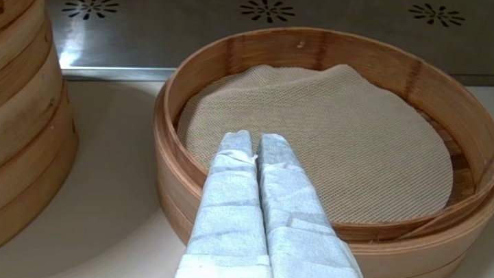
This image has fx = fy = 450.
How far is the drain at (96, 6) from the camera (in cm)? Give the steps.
Real size ≈ 7.7 cm
Endpoints: (61, 10), (119, 5)
Apparent size = √((119 - 61)² + (10 - 5)²) = 58 px
Distance from the camera = focal length × real size / apparent size = 450 × 7.7 / 58 = 59.7 cm
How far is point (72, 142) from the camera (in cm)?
40.6
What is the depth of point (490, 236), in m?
0.35
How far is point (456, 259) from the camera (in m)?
0.30
